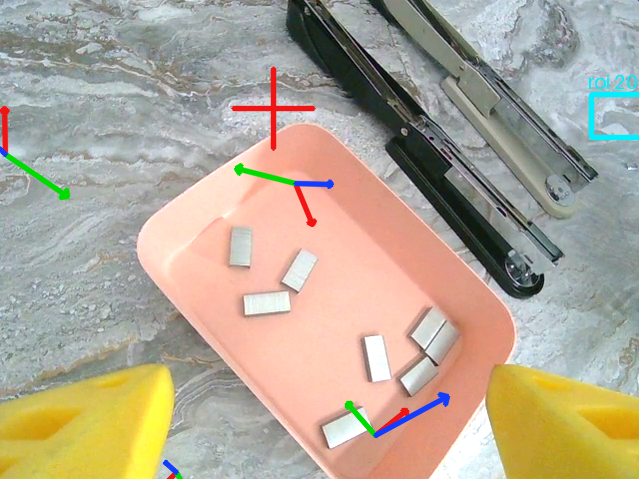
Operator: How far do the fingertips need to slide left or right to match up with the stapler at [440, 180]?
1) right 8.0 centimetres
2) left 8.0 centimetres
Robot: 1
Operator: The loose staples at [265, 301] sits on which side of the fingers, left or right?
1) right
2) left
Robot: 2
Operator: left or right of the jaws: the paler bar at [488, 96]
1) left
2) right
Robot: 2
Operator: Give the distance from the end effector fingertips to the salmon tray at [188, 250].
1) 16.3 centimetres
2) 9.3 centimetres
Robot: 1
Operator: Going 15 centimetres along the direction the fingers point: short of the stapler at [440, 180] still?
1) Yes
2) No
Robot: 1
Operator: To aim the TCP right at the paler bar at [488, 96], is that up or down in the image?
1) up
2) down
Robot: 1
